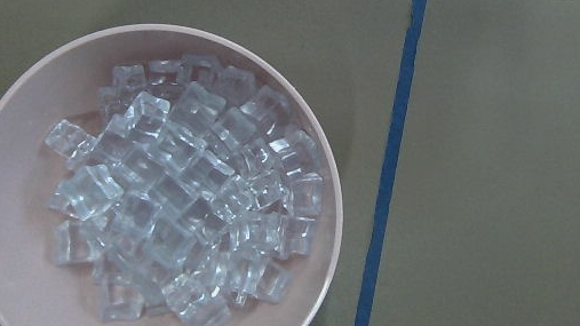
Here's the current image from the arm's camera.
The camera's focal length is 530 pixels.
Operator: With the gripper opened to 1 cm, will the ice @ (77,246) fit between the fingers?
Robot: nope
Operator: how far away is the ice @ (77,246) from the pink bowl @ (44,303)
Robot: 4 cm
Operator: What's the distance from my viewpoint to the ice @ (77,246)?
Robot: 33 cm
